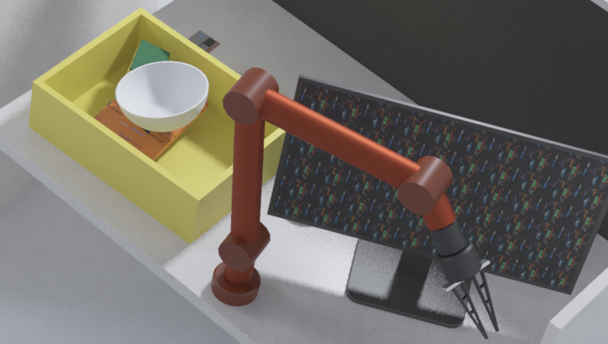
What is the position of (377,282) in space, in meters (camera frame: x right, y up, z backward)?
(0.133, -0.200, -3.519)

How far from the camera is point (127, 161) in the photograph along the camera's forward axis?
11.500 feet

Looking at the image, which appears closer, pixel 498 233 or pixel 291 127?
pixel 291 127

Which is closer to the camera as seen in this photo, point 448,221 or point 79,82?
point 448,221

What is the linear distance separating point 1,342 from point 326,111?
3.658ft

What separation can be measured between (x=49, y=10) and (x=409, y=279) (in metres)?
0.974

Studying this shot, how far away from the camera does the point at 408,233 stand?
3.453 m

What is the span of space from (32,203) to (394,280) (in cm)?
111.0

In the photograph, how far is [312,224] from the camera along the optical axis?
11.436ft

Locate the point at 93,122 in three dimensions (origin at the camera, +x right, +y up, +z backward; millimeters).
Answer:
(-380, 89, -3517)

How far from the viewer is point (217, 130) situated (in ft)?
12.206

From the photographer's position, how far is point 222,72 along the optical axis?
3672mm

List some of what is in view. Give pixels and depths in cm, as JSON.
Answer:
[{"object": "bowl", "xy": [163, 95], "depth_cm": 364.9}]

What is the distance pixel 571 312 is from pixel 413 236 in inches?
25.16

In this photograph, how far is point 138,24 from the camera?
3748mm

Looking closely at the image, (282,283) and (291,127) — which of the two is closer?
(291,127)

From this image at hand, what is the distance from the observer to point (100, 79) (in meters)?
3.749

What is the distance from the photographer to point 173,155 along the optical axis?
11.996 ft
